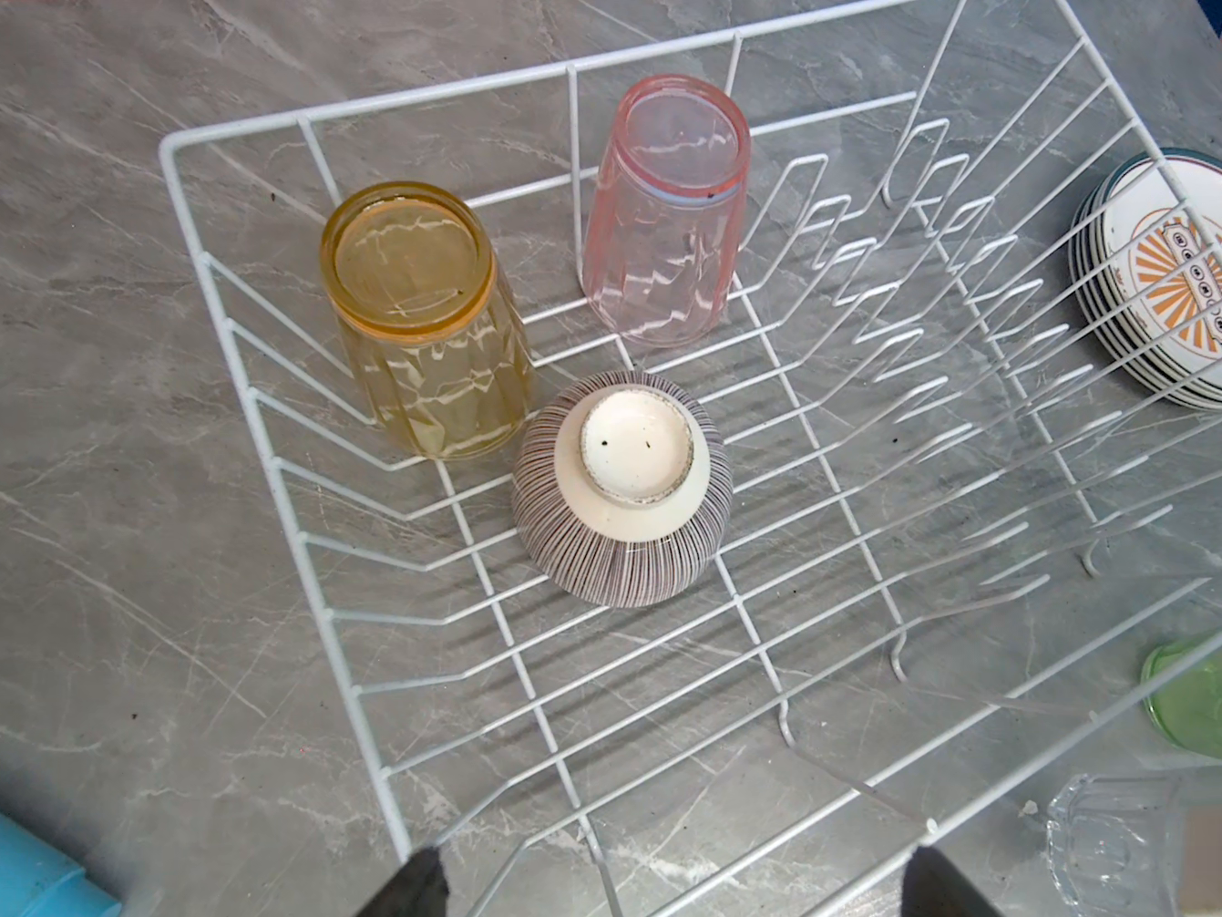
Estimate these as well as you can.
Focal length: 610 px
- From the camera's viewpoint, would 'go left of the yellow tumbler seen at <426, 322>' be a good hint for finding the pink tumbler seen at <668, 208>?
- No.
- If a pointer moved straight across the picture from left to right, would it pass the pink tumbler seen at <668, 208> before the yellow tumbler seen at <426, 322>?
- No.
